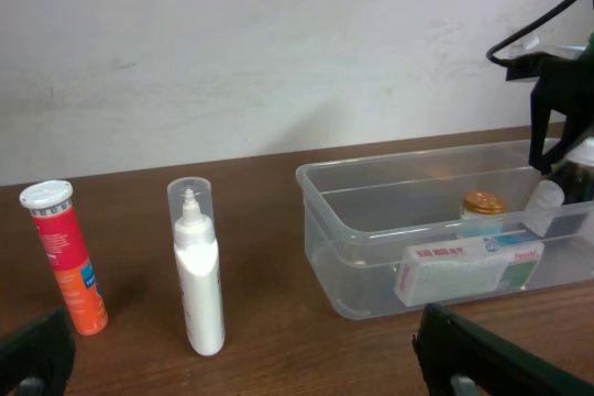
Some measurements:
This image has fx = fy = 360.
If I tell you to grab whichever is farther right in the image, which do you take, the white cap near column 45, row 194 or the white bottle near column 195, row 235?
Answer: the white bottle
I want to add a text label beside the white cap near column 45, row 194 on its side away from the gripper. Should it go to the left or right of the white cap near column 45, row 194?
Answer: left
